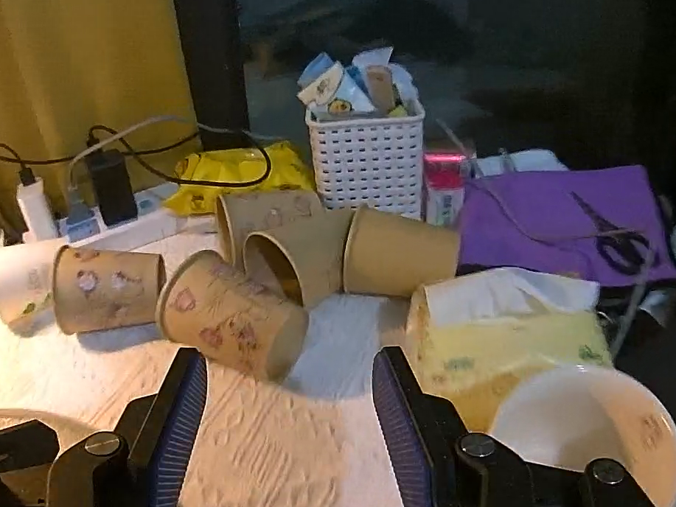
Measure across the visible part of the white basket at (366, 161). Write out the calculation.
Physical size ≈ 9.5 cm
Edges: (313, 156), (422, 159)
Size in pixels = sqrt((422 - 313)^2 + (159 - 156)^2) = 109 px
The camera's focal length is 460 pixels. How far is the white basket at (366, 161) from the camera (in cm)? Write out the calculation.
Distance from the camera = focal length * physical size / size in pixels = 460 * 9.5 / 109 = 40.1 cm
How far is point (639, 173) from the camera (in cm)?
35.2
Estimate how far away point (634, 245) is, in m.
0.302
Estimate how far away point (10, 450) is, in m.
0.118
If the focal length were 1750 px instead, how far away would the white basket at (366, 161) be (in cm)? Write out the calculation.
Distance from the camera = focal length * physical size / size in pixels = 1750 * 9.5 / 109 = 152.5 cm
